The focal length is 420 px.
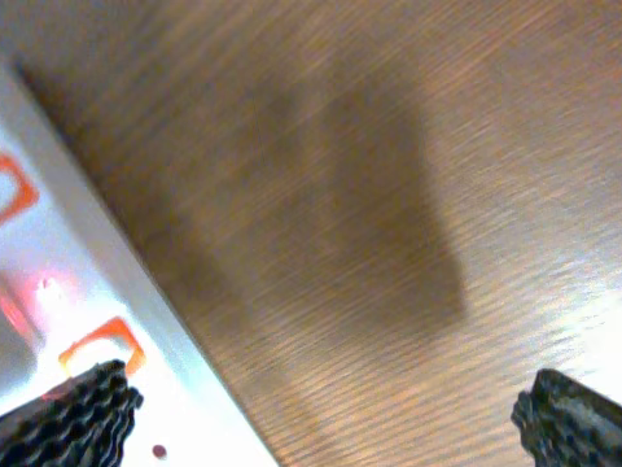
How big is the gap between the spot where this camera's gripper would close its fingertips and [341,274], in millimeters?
38

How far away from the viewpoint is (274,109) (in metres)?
0.121

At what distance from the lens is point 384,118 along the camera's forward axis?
0.114 meters

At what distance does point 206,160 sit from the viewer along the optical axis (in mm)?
129

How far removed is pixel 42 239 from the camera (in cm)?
11.6

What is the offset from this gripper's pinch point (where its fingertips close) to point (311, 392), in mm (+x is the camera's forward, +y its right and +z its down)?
(40, -4, 16)

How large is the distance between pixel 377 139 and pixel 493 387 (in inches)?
3.13

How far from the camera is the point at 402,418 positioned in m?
0.129

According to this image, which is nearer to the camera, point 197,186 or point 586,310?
point 586,310

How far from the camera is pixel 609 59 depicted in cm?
9.8

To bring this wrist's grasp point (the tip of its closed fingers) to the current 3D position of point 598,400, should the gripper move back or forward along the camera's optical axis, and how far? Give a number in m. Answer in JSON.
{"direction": "back", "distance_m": 0.023}

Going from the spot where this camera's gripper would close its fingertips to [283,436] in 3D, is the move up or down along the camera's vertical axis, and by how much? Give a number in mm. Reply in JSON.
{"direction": "down", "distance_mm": 33}

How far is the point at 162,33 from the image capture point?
0.408ft

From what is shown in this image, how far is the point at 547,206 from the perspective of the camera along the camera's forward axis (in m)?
0.108

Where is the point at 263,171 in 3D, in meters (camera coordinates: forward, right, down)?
(0.125, -0.014, -0.018)

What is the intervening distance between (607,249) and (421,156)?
5.5 centimetres

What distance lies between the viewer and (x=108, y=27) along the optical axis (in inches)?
5.03

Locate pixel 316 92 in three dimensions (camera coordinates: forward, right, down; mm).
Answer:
(117, 2, -39)

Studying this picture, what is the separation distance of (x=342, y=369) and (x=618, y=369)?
7.8 centimetres

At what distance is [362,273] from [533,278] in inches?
1.86

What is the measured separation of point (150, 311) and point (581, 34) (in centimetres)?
13.6

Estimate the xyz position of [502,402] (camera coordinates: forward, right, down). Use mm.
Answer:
(121, 57, 50)

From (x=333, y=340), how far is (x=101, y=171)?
0.298 feet

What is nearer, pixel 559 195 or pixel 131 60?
pixel 559 195
